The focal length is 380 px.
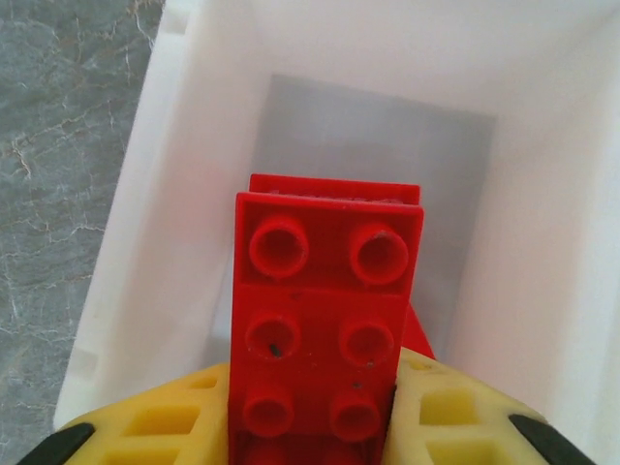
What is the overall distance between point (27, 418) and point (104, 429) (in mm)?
158

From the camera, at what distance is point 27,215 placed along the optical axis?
18.1 cm

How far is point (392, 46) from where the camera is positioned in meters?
0.133

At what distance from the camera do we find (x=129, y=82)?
0.181 m

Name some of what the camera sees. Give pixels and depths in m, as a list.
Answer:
- red lego (325, 320): 0.065 m

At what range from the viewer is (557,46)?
0.100 meters

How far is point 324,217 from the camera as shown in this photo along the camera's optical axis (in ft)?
0.202

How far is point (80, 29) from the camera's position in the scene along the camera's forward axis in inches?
7.28

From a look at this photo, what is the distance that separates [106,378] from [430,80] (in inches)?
5.72

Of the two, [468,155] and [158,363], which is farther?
[468,155]

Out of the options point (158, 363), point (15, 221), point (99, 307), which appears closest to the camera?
point (99, 307)

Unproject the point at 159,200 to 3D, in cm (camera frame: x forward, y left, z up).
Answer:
(9.7, 3.7, 0.9)

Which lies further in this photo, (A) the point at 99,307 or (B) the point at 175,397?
(A) the point at 99,307

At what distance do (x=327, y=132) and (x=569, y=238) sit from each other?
10.4 cm

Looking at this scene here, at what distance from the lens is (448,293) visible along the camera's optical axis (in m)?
0.158

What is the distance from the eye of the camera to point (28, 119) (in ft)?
0.604

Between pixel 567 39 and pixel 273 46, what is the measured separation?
0.089 metres

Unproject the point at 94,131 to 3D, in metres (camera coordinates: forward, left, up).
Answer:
(0.181, 0.101, 0.049)
